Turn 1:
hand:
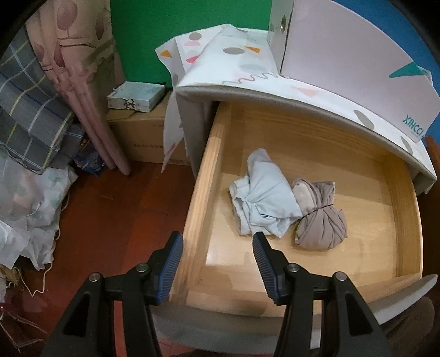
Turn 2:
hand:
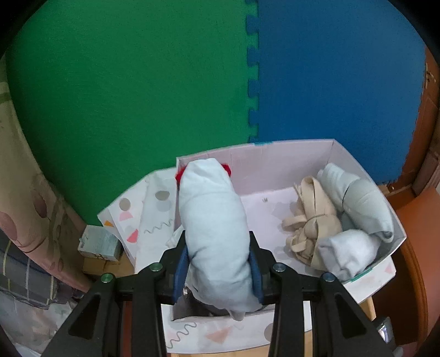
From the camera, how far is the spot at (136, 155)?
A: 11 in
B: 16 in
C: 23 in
B: 16 in
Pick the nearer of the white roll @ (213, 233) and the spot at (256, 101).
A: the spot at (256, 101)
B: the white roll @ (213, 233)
B: the white roll @ (213, 233)
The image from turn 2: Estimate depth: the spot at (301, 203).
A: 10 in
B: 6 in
A: 10 in
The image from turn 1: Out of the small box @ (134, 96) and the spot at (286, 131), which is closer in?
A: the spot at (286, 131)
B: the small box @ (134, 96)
A: the spot at (286, 131)
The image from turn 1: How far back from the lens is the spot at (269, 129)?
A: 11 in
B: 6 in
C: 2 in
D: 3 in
A: 11 in
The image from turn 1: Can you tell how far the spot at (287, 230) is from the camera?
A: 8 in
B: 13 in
A: 8 in
